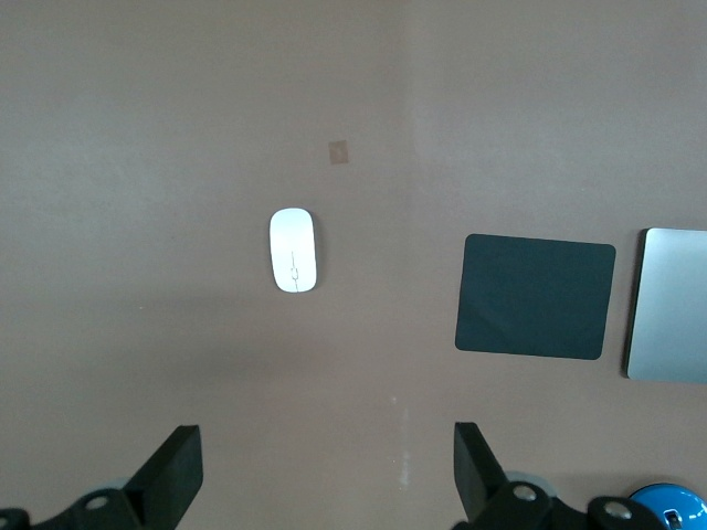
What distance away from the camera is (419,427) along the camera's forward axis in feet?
2.00

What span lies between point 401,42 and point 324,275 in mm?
320

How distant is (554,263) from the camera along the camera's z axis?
58.2cm

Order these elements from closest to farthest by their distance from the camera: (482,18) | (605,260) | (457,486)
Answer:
(457,486) < (482,18) < (605,260)

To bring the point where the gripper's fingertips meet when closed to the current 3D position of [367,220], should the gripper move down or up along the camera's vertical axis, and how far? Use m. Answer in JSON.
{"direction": "up", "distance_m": 0.129}

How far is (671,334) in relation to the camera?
58.6cm

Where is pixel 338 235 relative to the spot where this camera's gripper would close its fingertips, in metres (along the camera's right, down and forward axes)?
(-0.014, -0.108, 0.416)

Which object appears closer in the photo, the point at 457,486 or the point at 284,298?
the point at 457,486

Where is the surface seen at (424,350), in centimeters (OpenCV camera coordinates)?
(9.4, 11.3, 59.7)

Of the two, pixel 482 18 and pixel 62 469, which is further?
pixel 62 469

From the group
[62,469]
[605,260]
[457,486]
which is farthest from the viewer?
[62,469]

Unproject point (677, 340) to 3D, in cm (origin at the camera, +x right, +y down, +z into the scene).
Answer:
(44.4, 9.8, 58.7)

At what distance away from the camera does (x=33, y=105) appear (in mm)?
561

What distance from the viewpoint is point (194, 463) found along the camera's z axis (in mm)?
145

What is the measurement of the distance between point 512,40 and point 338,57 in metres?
0.23

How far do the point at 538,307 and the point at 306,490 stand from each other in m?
0.42

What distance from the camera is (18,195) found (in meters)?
0.57

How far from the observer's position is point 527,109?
0.56 m

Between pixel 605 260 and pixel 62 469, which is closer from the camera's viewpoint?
pixel 605 260

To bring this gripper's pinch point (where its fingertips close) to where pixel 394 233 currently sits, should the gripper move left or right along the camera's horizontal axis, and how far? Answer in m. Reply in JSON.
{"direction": "right", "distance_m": 0.062}

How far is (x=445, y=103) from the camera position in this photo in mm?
559

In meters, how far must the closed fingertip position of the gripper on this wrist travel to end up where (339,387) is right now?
0.45

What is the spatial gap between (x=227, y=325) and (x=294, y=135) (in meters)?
0.28

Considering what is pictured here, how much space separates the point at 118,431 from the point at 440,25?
0.71m

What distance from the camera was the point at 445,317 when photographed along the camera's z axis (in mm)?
592

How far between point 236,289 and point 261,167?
0.557ft

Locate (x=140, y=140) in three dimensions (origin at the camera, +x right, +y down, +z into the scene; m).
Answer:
(-0.288, -0.172, 0.566)
